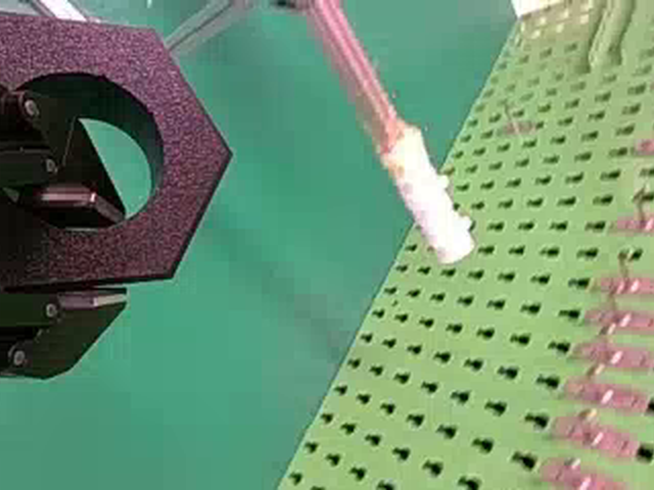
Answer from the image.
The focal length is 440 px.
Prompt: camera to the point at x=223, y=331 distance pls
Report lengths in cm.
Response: 61.6 cm

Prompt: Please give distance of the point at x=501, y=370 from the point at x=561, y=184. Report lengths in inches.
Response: 13.1 in

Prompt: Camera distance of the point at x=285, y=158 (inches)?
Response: 26.9 in

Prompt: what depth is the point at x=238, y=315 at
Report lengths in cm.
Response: 63.1 cm

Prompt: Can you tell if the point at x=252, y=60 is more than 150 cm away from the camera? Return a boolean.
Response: False

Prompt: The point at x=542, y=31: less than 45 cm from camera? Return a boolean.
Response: False

